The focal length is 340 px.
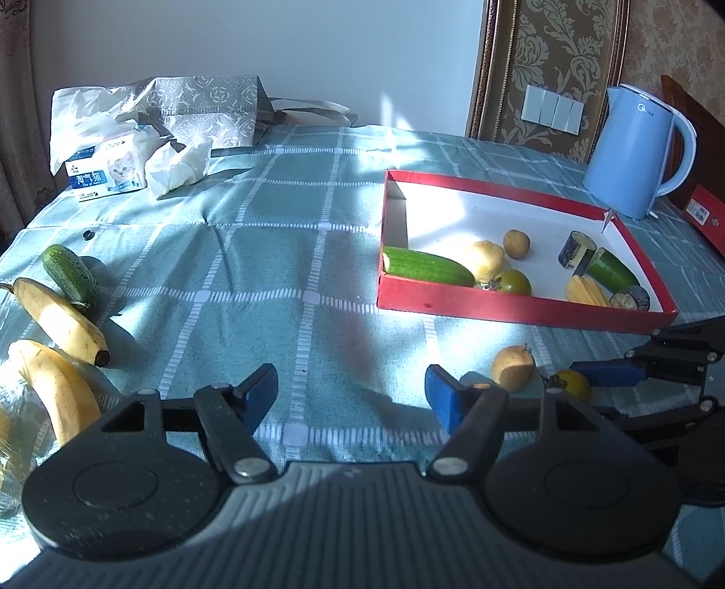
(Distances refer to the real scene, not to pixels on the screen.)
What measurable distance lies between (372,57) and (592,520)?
819mm

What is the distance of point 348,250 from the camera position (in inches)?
11.87

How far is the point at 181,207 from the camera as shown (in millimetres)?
352

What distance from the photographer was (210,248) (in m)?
0.295

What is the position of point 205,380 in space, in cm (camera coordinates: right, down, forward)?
(-9.4, 5.9, 19.6)

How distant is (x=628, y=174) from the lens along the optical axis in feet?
1.369

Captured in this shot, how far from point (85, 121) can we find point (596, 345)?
65.7 centimetres

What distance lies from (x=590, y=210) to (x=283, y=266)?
0.388 meters

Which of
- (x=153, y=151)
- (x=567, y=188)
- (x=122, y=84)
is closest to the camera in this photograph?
(x=153, y=151)

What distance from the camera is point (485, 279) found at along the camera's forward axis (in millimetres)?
262

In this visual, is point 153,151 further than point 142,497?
Yes

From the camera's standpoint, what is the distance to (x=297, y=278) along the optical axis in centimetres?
26.5

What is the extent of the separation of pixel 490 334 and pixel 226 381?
0.626 ft

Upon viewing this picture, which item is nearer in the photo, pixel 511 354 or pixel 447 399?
pixel 447 399

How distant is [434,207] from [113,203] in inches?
16.33

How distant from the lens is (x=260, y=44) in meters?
0.606

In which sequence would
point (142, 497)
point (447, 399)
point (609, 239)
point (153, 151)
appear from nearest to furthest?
1. point (142, 497)
2. point (447, 399)
3. point (609, 239)
4. point (153, 151)

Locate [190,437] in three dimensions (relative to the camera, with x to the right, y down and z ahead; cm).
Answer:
(-9.0, 8.4, 16.0)

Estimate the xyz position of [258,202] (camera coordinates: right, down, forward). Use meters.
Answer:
(-0.104, -0.095, 0.359)

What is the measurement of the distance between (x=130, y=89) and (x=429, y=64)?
0.619m

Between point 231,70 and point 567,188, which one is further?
point 231,70

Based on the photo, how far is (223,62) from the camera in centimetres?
62.9

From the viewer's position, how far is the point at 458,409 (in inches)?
3.92
